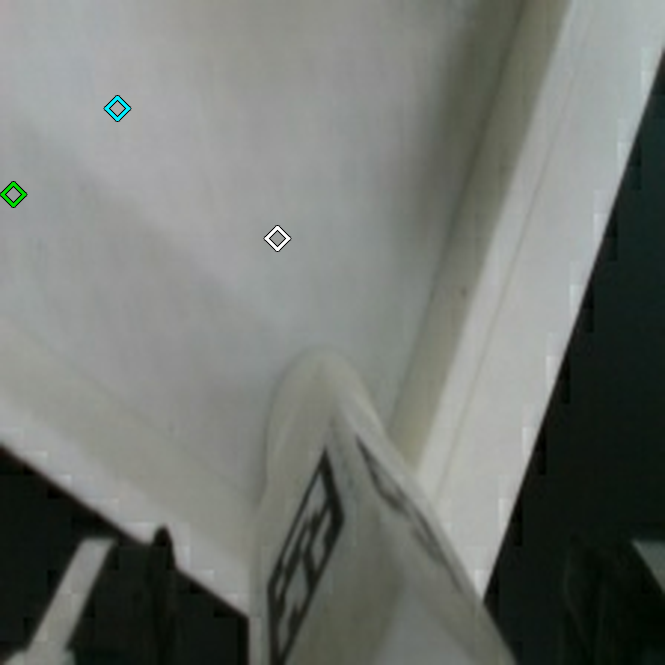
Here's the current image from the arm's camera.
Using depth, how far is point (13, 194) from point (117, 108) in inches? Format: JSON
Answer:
{"value_in": 1.2}
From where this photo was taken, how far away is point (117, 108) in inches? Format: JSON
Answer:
{"value_in": 5.0}
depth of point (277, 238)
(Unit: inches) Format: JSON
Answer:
{"value_in": 5.5}
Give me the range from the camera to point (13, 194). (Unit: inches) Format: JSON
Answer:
{"value_in": 5.0}
